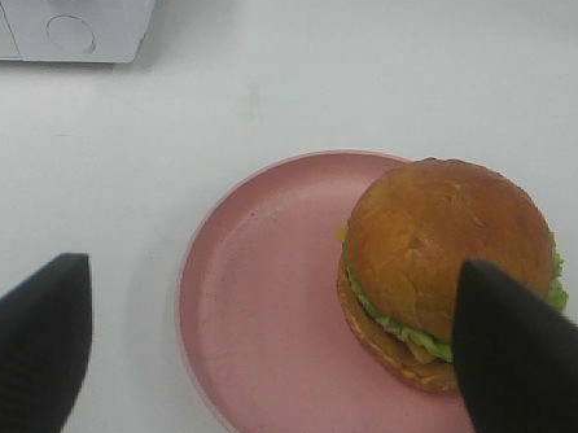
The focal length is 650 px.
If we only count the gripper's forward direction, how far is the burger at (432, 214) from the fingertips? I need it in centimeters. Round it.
Around 18 cm forward.
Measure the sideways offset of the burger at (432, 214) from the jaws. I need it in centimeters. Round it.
Something like 8 cm right.
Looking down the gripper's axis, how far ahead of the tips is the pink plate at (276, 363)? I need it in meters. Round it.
0.19 m forward.
